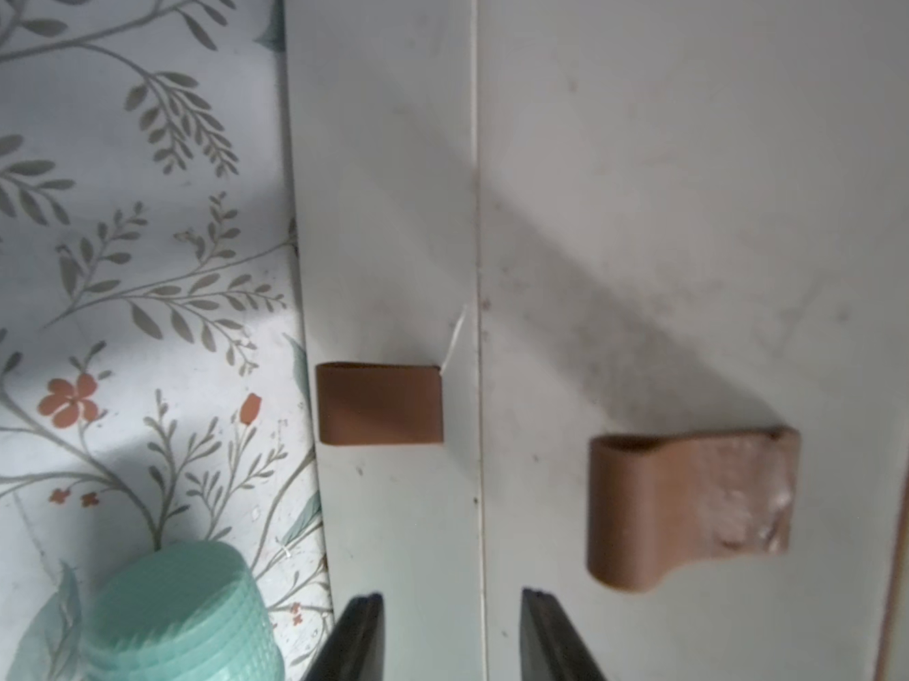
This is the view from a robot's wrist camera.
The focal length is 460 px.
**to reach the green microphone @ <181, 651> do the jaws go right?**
No.

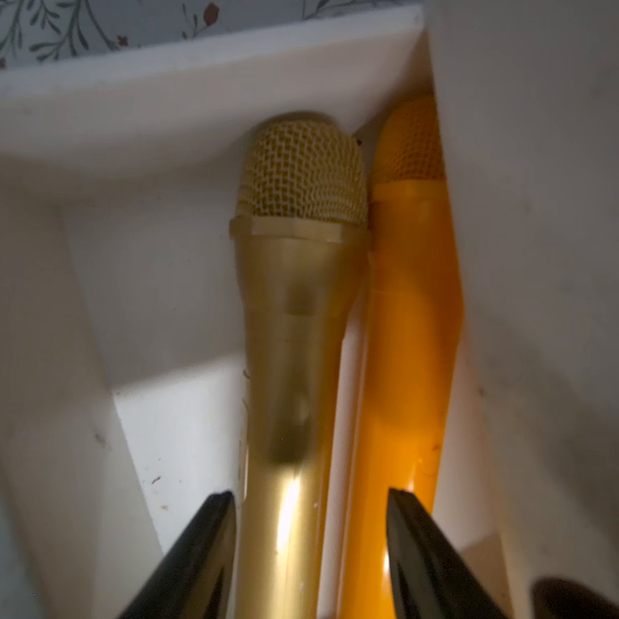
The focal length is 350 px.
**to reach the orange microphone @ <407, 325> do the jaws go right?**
Yes.

